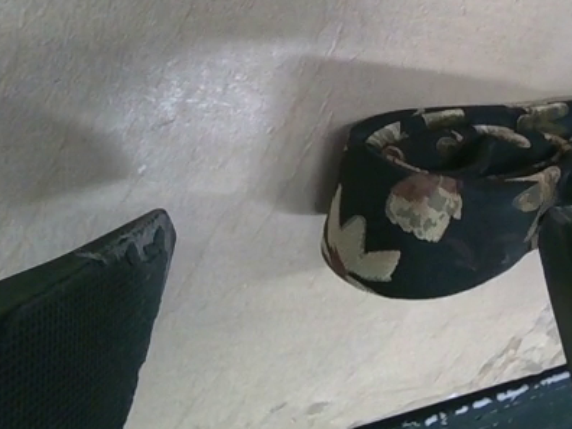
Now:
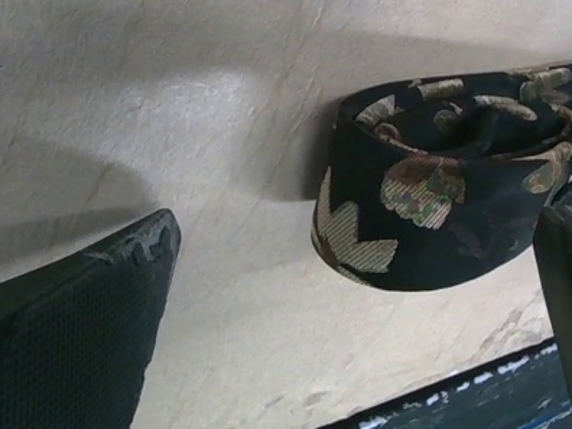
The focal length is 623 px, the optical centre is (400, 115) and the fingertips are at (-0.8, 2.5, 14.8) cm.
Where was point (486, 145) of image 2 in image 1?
[482, 168]
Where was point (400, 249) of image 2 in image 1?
[403, 259]
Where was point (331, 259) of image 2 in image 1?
[339, 268]
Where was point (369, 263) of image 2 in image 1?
[374, 272]
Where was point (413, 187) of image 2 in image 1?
[415, 203]
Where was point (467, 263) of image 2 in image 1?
[463, 274]
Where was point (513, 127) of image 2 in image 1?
[508, 153]
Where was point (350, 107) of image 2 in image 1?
[359, 132]
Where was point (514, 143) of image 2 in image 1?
[508, 167]
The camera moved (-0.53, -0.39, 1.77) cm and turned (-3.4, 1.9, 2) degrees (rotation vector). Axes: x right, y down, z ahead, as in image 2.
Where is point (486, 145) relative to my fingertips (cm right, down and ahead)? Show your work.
In image 1: (482, 168)
Lens distortion: small
Corrected for the turn = (482, 168) rotated by (3.4, -1.9, -2) degrees = (462, 128)
Parallax in x = 462 - 486 = -24 px
Pixels from centre = 462 - 400 = 62 px
Depth = (focal length * move right - pixels from centre * move ahead) / parallax = (623 * (-0.53) - 62 * 1.77) / (-24) = (-330.19 - 109.74) / (-24) = -439.93 / (-24) = 18.3 cm
Right of the camera = (x - centre x) * depth / focal length = (486 - 400) * 18.3 / 623 = 2.5 cm
Down from the camera = (y - centre y) * depth / focal length = (145 - 115) * 18.3 / 623 = 0.9 cm
Offset = (right, down, depth) - fingertips = (2.5, 0.9, 18.3) - (-0.8, 2.5, 14.8) = (3.3, -1.6, 3.5) cm
Would closing now pinch that exact spot? no
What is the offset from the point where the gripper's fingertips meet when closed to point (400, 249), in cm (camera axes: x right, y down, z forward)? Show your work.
In image 1: (403, 259)
Lens distortion: small
Corrected for the turn = (403, 259) rotated by (3.4, -1.9, -2) degrees = (387, 221)
Parallax in y = 221 - 249 = -28 px
Pixels from centre = 221 - 115 = 106 px
Depth = (focal length * move down - pixels from centre * move ahead) / parallax = (623 * (-0.39) - 106 * 1.77) / (-28) = (-242.97 - 187.62) / (-28) = -430.59 / (-28) = 15.4 cm
Right of the camera = (x - centre x) * depth / focal length = (400 - 400) * 15.4 / 623 = 0.0 cm
Down from the camera = (y - centre y) * depth / focal length = (249 - 115) * 15.4 / 623 = 3.3 cm
Offset = (right, down, depth) - fingertips = (0.0, 3.3, 15.4) - (-0.8, 2.5, 14.8) = (0.8, 0.8, 0.6) cm
Would closing now pinch that exact spot? yes
